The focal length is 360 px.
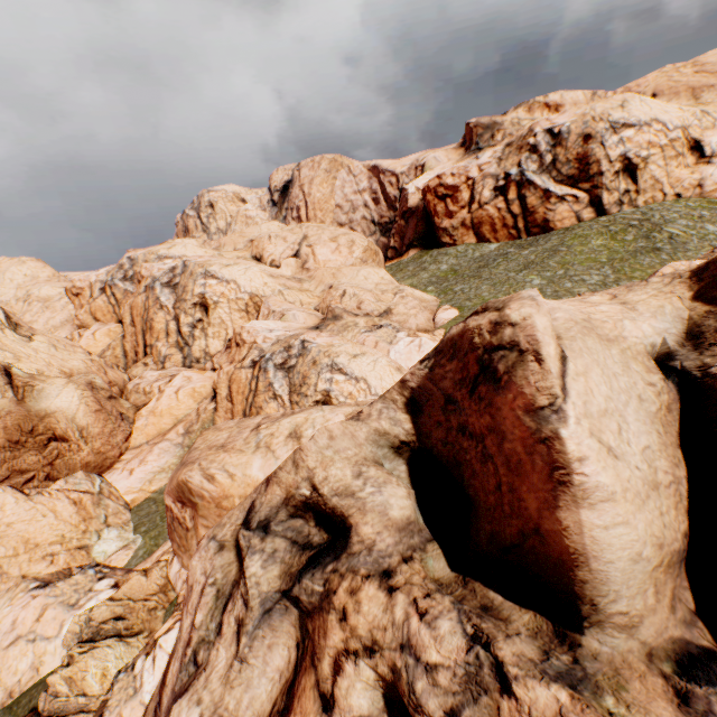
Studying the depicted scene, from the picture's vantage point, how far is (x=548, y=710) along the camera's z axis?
6.88 feet

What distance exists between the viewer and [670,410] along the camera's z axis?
3.34 metres

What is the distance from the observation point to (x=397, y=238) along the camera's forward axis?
230 ft

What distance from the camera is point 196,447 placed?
28.0 feet

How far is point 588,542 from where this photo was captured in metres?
2.62

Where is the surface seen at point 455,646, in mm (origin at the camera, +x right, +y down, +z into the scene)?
(726, 2163, 2688)

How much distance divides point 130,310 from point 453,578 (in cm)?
5476

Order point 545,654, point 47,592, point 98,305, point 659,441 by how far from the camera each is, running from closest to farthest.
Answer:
point 545,654
point 659,441
point 47,592
point 98,305

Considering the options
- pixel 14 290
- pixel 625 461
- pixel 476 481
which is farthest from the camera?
pixel 14 290

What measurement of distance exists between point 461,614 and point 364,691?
3.34 feet

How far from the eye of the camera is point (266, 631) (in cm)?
396

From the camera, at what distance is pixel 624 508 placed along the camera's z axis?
2.60m

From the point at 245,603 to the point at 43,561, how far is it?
842 inches

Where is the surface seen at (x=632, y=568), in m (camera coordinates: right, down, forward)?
(1.97, 1.51, 2.58)

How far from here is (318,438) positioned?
4.49 m

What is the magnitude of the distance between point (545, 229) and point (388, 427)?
5349cm

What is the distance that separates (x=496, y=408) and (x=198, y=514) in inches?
252

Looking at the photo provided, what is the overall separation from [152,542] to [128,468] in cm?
829

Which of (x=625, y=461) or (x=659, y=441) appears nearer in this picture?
(x=625, y=461)

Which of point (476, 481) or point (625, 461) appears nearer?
point (625, 461)

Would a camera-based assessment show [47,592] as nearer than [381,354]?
Yes

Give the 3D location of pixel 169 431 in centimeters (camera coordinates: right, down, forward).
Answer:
(-1511, 588, 2870)

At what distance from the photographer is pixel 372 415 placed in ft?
16.1
